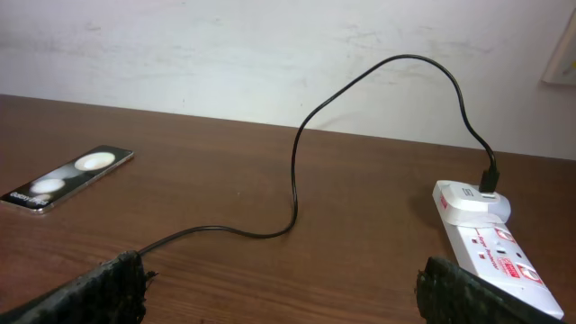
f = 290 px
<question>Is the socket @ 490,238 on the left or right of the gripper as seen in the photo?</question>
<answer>That's right.</answer>
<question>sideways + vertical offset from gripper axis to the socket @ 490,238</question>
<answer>It's 0.225 metres right and 0.138 metres down in the gripper's frame.</answer>
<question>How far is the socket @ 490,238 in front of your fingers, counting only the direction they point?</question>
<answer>Looks like 0.184 metres.</answer>
